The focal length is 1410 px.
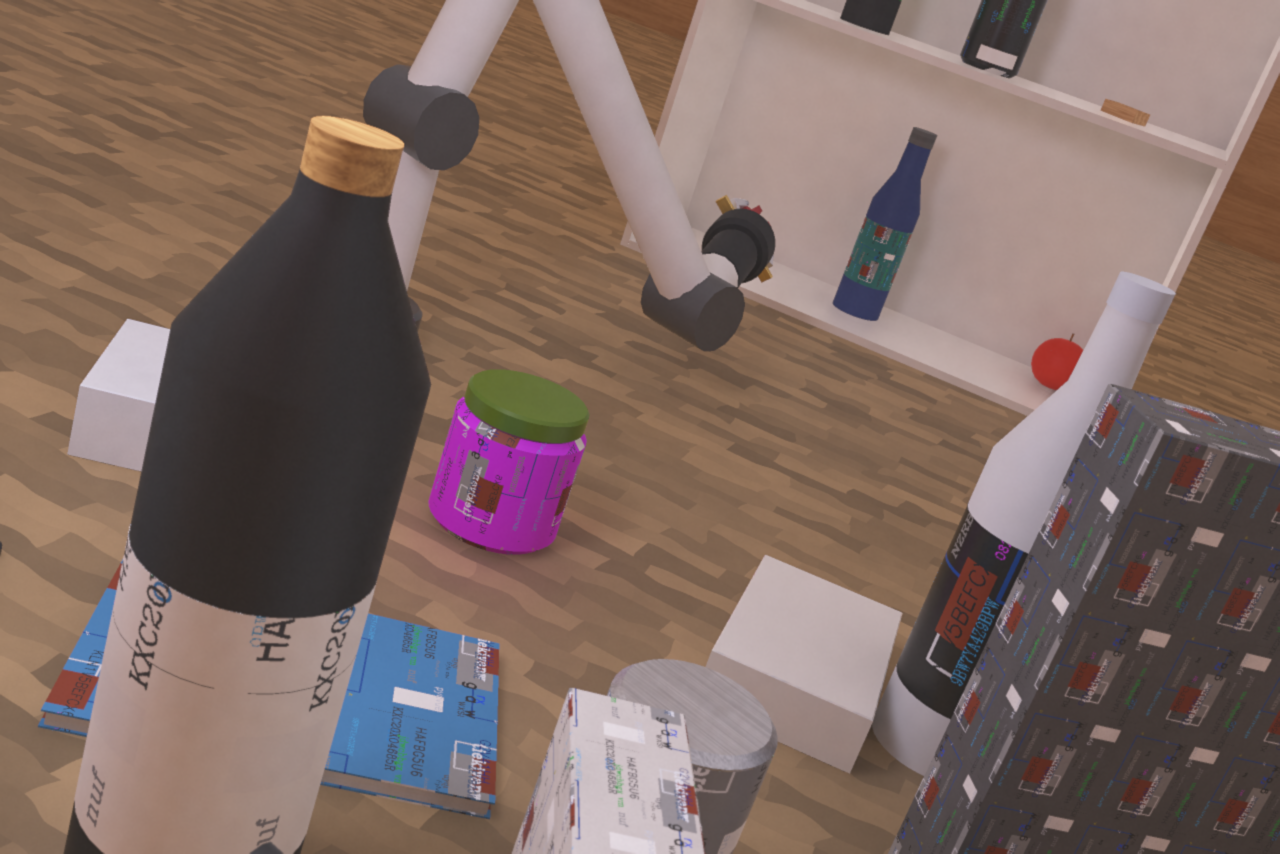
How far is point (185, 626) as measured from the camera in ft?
1.53

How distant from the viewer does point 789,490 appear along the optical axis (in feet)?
3.77

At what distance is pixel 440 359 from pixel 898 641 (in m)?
0.45

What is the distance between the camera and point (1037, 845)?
25.05 inches

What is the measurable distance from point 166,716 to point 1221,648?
1.407 feet

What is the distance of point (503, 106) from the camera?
7.538ft

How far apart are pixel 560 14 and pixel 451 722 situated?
0.61m

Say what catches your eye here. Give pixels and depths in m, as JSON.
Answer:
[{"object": "box", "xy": [809, 658], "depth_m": 0.814}, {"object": "jar", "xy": [509, 462], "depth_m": 0.863}]

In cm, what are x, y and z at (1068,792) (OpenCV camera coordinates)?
(19.1, 16.3, 62.6)

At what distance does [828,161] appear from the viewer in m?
1.79

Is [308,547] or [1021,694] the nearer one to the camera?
[308,547]

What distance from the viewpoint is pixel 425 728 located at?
27.01 inches

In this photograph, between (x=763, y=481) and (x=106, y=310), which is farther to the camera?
(x=763, y=481)

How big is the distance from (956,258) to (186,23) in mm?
1200

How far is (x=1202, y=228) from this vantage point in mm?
1465

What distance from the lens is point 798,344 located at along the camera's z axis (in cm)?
155.3

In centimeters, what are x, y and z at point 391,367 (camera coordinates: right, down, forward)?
(-8.1, -1.9, 45.7)

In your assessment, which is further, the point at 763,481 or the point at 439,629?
the point at 763,481
